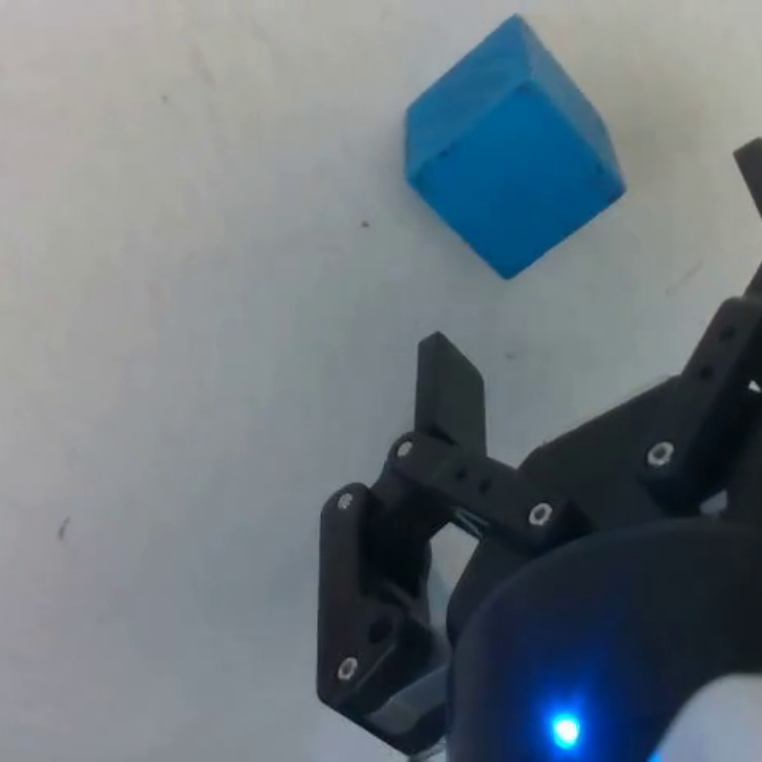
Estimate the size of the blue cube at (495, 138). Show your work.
Real size ≈ 6.6 cm
Opposite edges: (445, 75), (571, 233)
Size in the image = √((571 − 445)² + (233 − 75)²) = 202 px
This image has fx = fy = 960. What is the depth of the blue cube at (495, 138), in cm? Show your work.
Depth = focal length × real size / size in the image = 960 × 6.6 / 202 = 31.4 cm
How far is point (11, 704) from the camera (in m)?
0.538
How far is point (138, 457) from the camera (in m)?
0.422
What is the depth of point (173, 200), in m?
0.344
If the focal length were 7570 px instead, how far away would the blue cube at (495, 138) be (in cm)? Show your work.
Depth = focal length × real size / size in the image = 7570 × 6.6 / 202 = 247.3 cm
